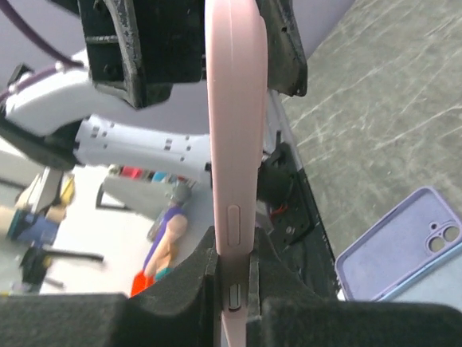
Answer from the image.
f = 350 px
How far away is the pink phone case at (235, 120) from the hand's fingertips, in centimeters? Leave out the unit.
7.7
